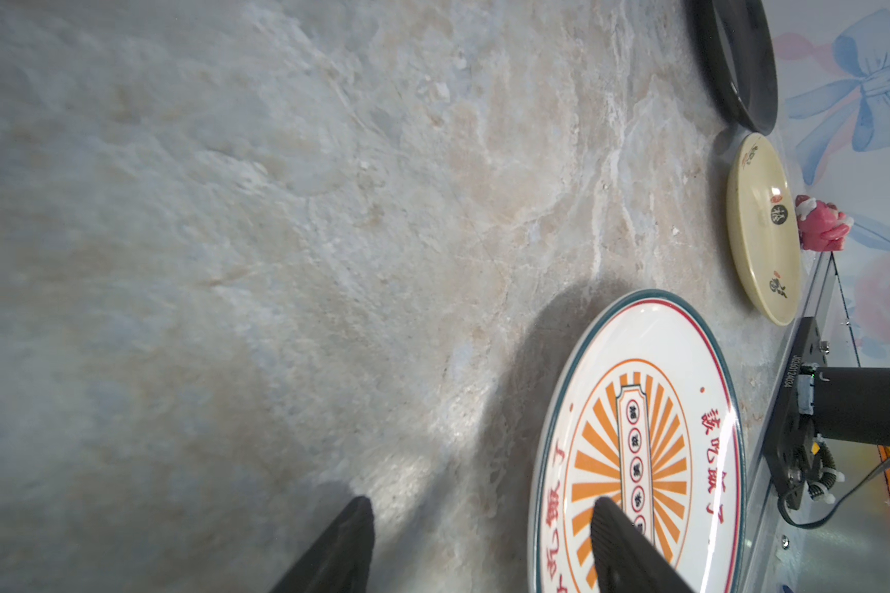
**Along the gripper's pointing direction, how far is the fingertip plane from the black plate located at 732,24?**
0.310 meters

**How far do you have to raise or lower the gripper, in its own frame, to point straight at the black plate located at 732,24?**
0.163 meters up

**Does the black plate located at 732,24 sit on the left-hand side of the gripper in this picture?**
No

